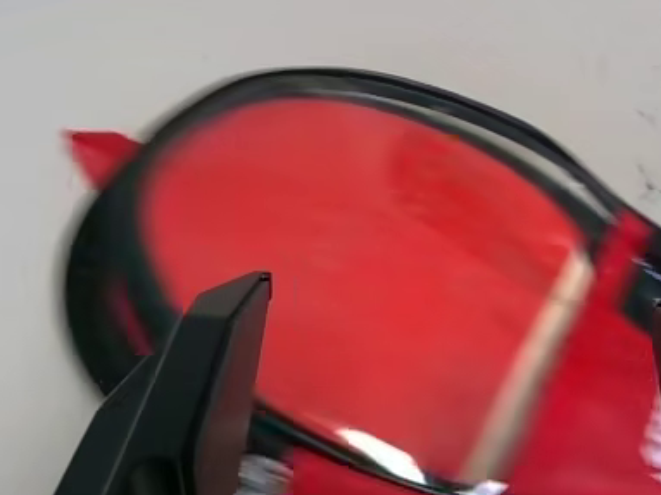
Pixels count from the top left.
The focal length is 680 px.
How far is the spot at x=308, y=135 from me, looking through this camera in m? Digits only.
0.251
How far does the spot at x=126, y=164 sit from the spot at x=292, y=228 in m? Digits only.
0.062
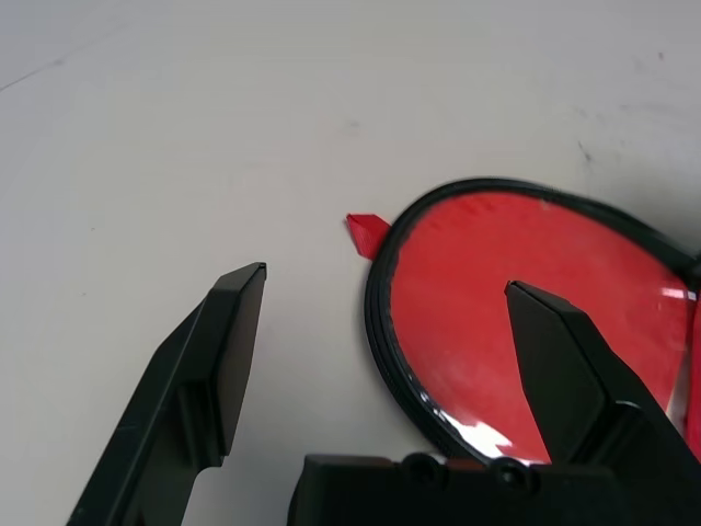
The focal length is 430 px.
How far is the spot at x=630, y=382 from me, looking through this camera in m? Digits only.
0.080
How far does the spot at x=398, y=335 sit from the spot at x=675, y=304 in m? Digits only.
0.142
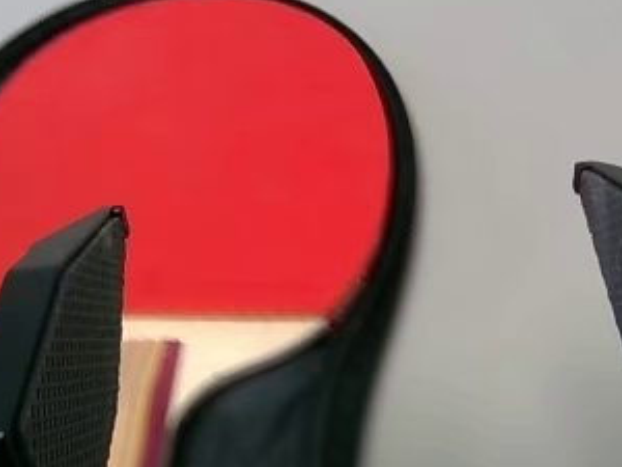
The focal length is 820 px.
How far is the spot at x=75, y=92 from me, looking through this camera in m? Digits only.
0.258
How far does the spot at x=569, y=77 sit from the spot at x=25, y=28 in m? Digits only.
0.182
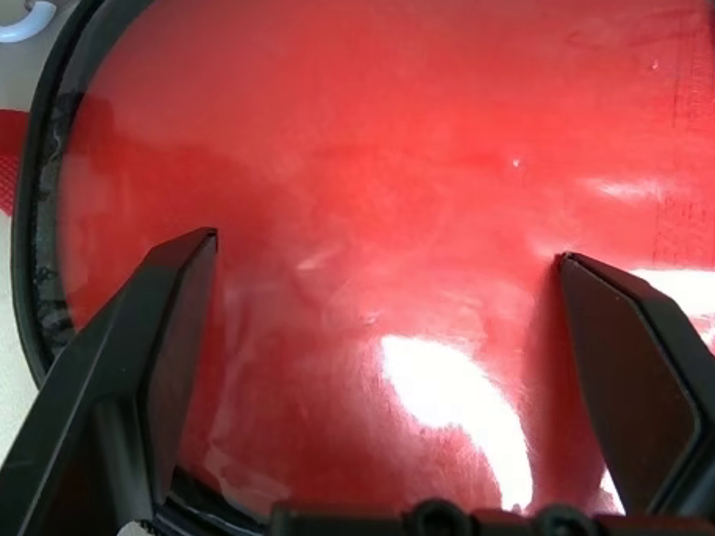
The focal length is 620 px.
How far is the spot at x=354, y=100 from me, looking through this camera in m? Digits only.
0.131
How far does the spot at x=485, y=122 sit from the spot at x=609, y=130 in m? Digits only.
0.026
